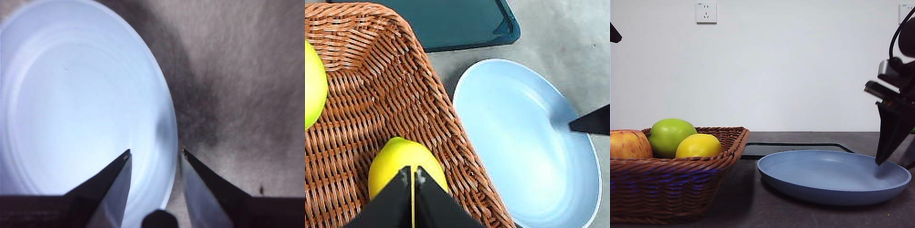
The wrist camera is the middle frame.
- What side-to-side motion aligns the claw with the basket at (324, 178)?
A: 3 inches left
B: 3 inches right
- A
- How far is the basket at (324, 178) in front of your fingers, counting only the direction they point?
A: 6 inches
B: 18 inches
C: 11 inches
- A
